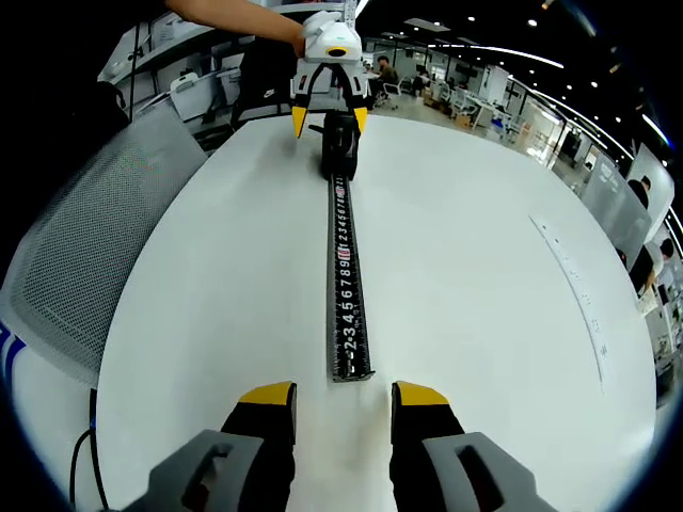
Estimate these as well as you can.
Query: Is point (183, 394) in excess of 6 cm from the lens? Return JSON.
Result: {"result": true}
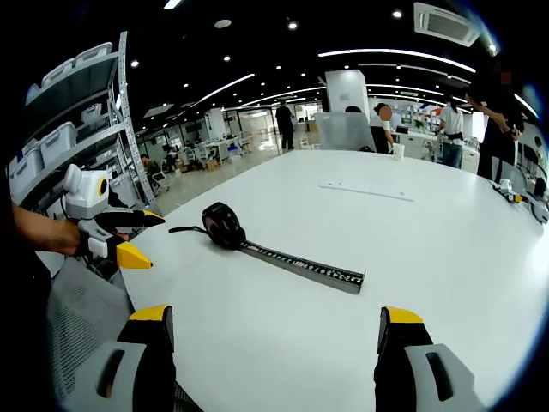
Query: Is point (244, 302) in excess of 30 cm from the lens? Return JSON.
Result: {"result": false}
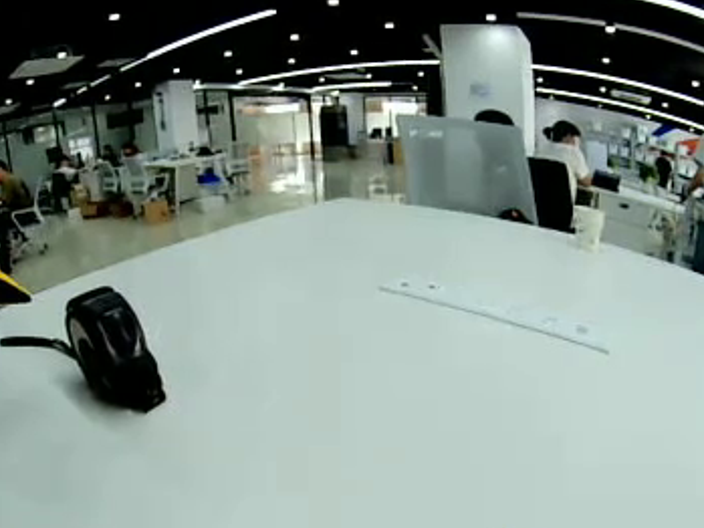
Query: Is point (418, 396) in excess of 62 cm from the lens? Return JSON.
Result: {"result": false}
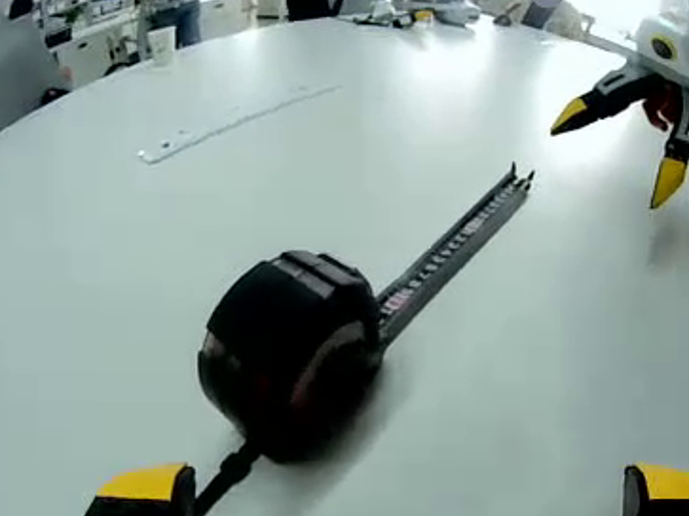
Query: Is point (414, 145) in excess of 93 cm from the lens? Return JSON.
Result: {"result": false}
